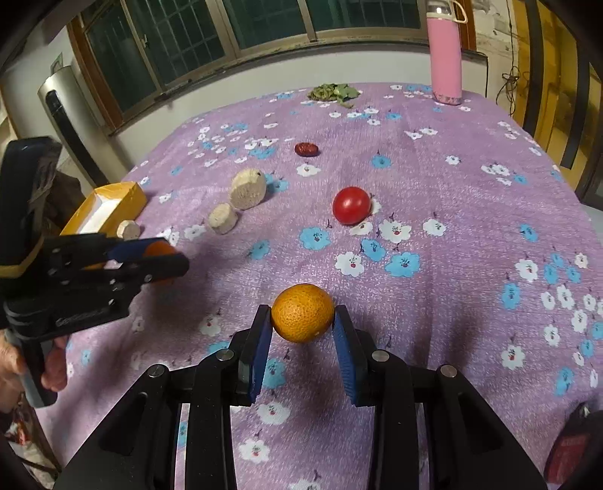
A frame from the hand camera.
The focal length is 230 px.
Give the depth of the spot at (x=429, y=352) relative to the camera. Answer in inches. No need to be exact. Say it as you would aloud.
Four inches

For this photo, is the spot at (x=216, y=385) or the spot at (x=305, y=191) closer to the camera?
The spot at (x=216, y=385)

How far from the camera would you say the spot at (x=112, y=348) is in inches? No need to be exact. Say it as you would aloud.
Six inches

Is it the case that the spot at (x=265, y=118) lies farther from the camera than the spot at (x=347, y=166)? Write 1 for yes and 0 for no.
1

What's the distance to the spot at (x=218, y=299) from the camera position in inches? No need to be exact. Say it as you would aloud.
Seven inches

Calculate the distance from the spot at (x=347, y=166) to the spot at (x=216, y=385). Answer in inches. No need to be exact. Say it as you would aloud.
Nine inches

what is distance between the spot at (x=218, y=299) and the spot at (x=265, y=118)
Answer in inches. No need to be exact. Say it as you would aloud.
Fifteen inches

